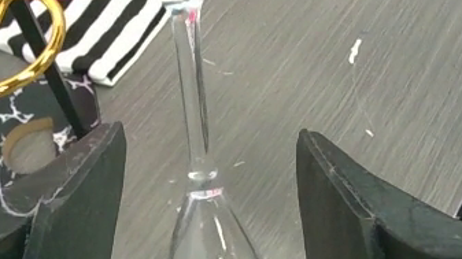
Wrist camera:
Prompt: In photo terms, if a rope tied to the striped cloth seen at 114,23 is pulled rightwards, does the striped cloth seen at 114,23 move toward the centre or away from the centre?
Response: toward the centre

Prompt: Which way should the striped cloth seen at 114,23 be pushed to move it toward the nearest side edge of the photo, left or right?
Response: left

